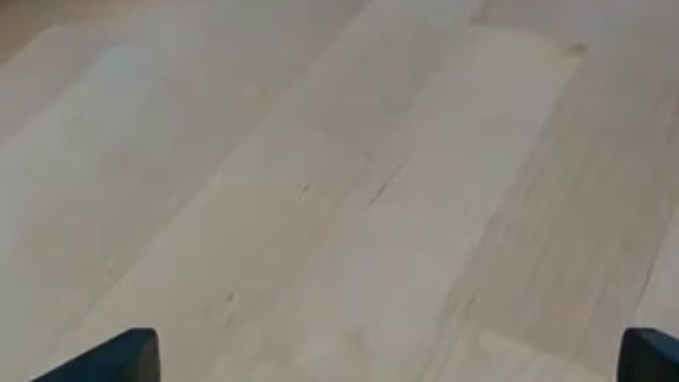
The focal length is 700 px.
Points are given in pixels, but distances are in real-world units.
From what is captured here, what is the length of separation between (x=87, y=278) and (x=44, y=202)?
1.73 inches

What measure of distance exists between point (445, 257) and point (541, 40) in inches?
4.31

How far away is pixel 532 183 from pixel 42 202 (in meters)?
0.167

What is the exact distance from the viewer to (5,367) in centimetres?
19.8

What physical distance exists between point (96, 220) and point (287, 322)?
83mm

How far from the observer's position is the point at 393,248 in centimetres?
21.0

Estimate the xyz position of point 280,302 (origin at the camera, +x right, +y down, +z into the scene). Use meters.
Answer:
(-0.017, 0.033, 0.202)

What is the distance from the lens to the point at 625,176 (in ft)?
0.715

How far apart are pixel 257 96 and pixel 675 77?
5.84 inches

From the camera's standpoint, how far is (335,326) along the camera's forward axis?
7.61 inches

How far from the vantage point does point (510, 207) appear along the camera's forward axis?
0.216 meters

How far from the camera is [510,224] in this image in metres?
0.211

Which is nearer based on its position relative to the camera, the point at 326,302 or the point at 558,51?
the point at 326,302

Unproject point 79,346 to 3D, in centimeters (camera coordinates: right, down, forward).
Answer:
(-7.6, 4.5, 20.0)

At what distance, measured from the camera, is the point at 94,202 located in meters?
0.241

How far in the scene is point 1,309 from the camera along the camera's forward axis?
21.4 cm

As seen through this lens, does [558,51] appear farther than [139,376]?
Yes

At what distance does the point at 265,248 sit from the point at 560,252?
87 mm

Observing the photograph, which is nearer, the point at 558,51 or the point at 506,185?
the point at 506,185

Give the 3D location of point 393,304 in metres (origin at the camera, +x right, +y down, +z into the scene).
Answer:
(0.015, 0.032, 0.196)

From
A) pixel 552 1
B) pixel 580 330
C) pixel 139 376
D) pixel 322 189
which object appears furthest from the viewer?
pixel 552 1

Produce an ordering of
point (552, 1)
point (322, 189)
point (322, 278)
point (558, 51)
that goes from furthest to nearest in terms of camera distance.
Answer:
point (552, 1)
point (558, 51)
point (322, 189)
point (322, 278)

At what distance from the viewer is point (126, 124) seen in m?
0.269
